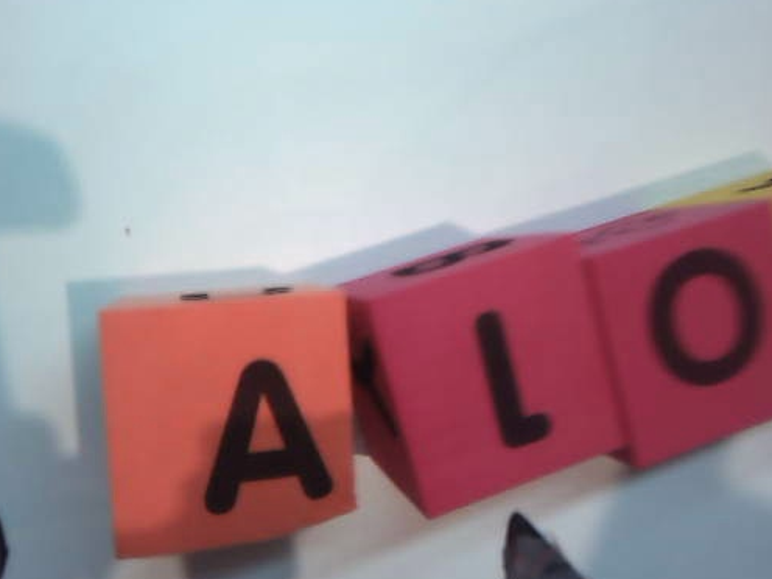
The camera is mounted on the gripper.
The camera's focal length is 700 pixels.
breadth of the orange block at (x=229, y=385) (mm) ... 51
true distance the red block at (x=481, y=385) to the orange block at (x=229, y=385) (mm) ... 56
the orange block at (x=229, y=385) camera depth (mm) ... 149
